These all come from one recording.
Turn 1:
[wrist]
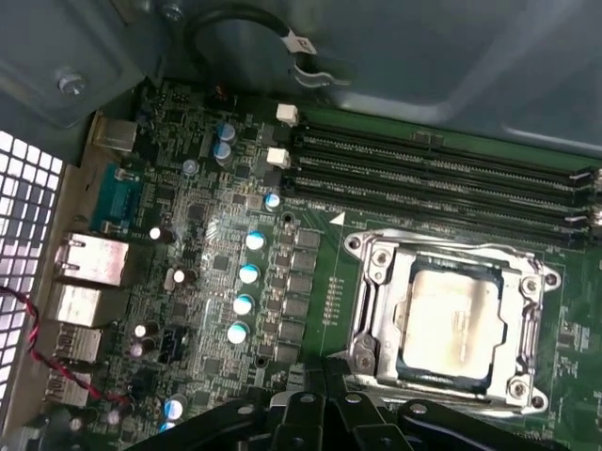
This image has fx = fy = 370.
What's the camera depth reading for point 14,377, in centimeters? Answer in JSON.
{"value_cm": 13.2}
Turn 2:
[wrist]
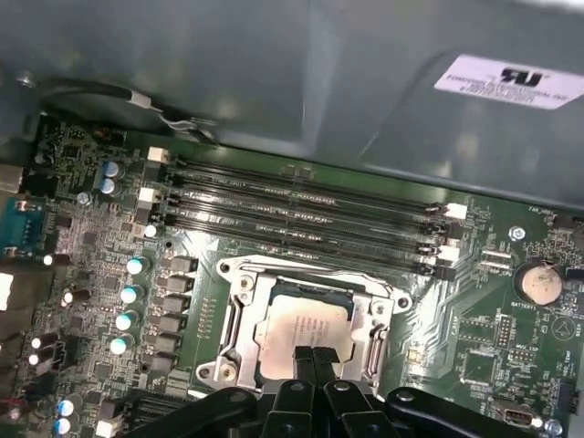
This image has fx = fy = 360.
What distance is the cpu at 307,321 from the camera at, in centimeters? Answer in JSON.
{"value_cm": 18.3}
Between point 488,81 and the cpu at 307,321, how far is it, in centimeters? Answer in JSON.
{"value_cm": 13.5}
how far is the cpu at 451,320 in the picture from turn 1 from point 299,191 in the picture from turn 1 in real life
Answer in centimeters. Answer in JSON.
{"value_cm": 9.0}
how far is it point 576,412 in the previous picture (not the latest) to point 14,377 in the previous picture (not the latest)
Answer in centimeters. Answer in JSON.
{"value_cm": 23.5}
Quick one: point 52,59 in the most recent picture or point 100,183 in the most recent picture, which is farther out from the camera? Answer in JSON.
{"value": "point 100,183 in the most recent picture"}
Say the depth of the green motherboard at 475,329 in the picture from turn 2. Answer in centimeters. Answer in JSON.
{"value_cm": 18.9}
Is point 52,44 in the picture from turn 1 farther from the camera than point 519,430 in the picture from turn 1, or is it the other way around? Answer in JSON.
{"value": "point 519,430 in the picture from turn 1"}
